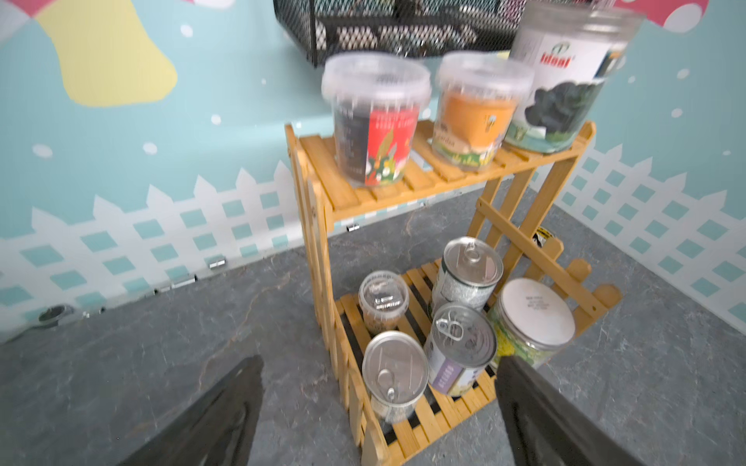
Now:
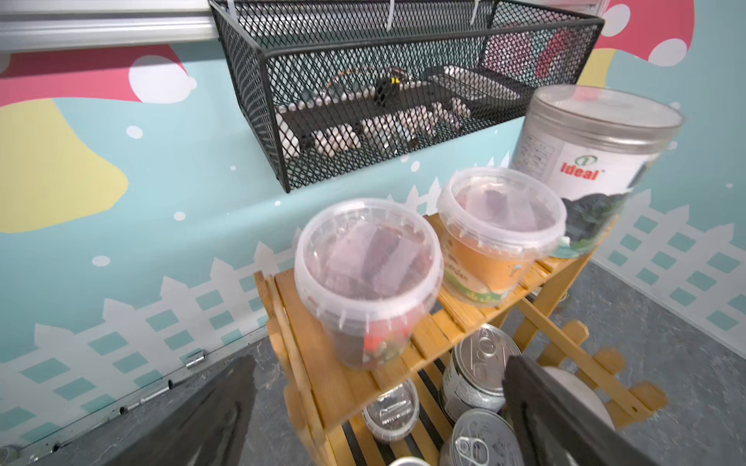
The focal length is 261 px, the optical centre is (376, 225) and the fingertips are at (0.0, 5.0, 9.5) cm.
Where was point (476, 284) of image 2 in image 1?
[460, 145]
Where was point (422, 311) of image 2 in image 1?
[412, 115]
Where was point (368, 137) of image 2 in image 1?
[384, 41]
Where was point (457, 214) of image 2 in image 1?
[447, 73]
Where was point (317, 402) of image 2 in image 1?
[330, 197]
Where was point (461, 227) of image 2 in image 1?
[449, 83]
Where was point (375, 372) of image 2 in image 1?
[374, 190]
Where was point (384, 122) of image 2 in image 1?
[400, 31]
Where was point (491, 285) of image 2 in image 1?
[471, 143]
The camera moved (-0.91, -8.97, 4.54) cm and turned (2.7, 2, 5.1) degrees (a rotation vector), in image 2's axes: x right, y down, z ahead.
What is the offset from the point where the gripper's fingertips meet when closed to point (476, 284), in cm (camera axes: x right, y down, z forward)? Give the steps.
Same point in image 1: (460, 145)
Lens distortion: small
Without the rotation = (460, 145) rotated by (-2.7, -2, -5.1) degrees = (442, 152)
Parallax in y = 152 - 284 = -132 px
Pixels from centre = 152 - 225 = -73 px
Depth = (focal length * move down - pixels from centre * move ahead) / parallax = (261 * (-8.97) - (-73) * 4.54) / (-132) = (-2341.17 - (-331.42)) / (-132) = -2009.75 / (-132) = 15.2 cm
Right of the camera: about 5.8 cm
Down from the camera: about 3.2 cm
From the fingertips = (right, down, depth) - fingertips = (5.8, 3.2, 15.2) - (0.0, 5.0, 9.5) = (5.8, -1.8, 5.7) cm
Between the fingers? no
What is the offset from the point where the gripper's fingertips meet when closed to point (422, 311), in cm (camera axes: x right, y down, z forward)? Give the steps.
Same point in image 1: (412, 115)
Lens distortion: small
Without the rotation = (412, 115) rotated by (-2.7, -2, -5.1) degrees = (393, 127)
Parallax in y = 127 - 311 = -184 px
Pixels from centre = 127 - 225 = -98 px
Depth = (focal length * move down - pixels from centre * move ahead) / parallax = (261 * (-8.97) - (-98) * 4.54) / (-184) = (-2341.17 - (-444.92)) / (-184) = -1896.25 / (-184) = 10.3 cm
Right of the camera: about 1.8 cm
Down from the camera: about 3.2 cm
From the fingertips = (right, down, depth) - fingertips = (1.8, 3.2, 10.3) - (0.0, 5.0, 9.5) = (1.8, -1.8, 0.8) cm
Between the fingers? no
